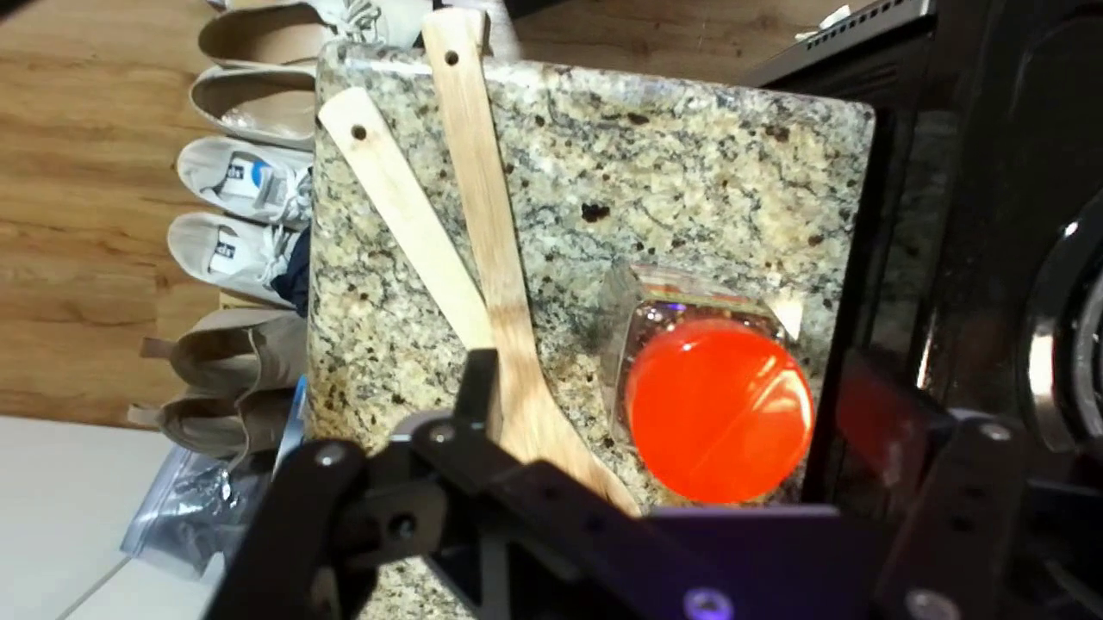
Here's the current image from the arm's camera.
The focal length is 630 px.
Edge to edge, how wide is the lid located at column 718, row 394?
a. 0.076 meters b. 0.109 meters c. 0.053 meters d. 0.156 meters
c.
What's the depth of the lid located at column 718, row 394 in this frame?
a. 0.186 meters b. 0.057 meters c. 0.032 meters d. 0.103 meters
a.
